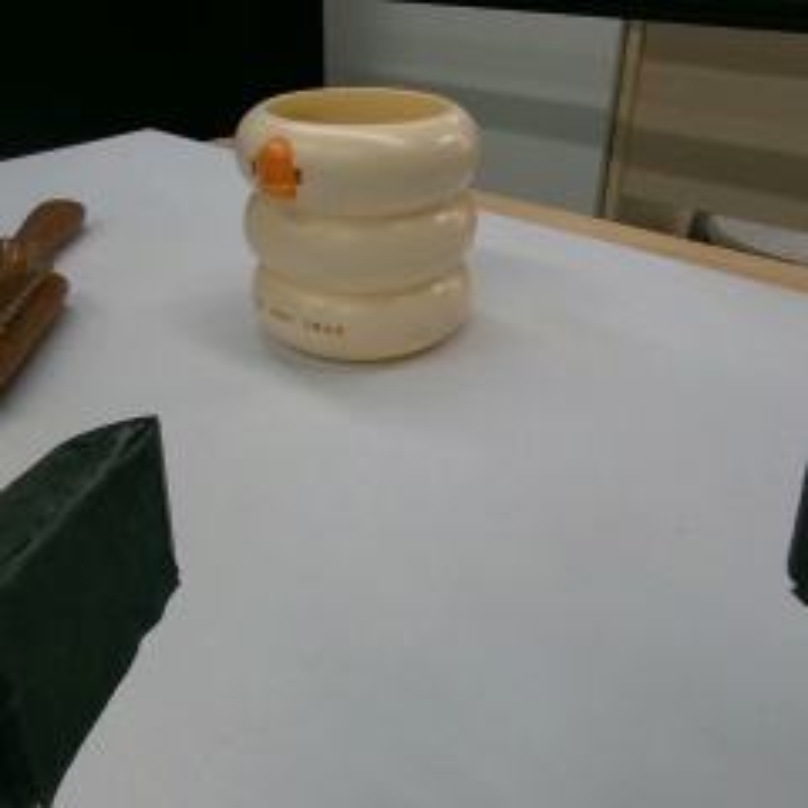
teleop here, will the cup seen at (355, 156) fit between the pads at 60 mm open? No.
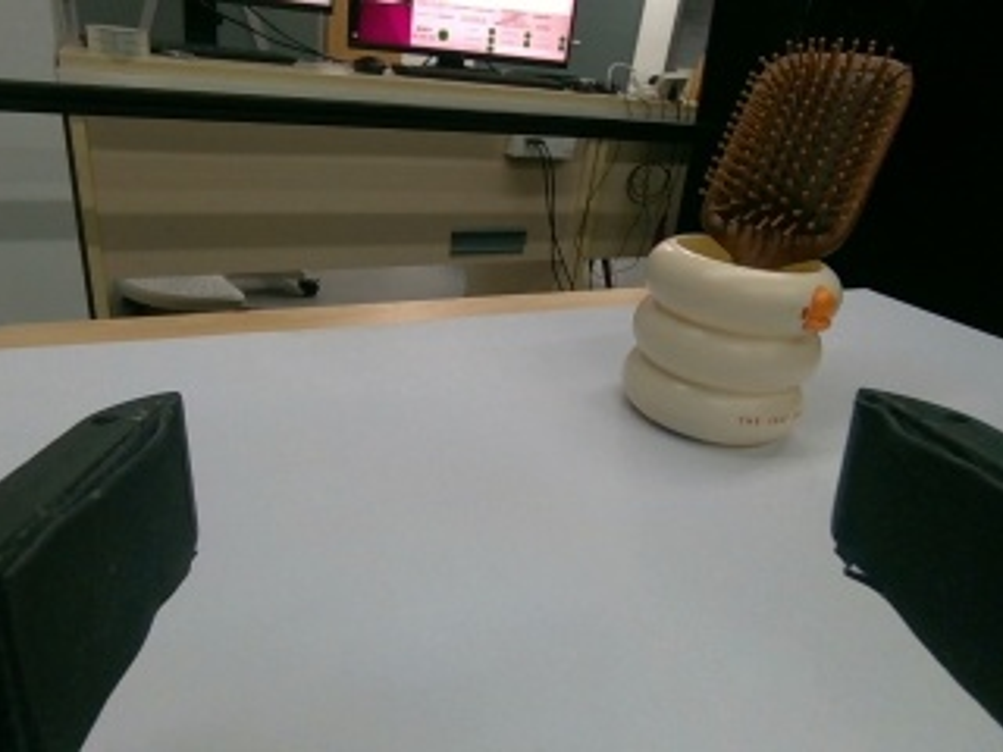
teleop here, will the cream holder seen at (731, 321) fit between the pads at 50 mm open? No.
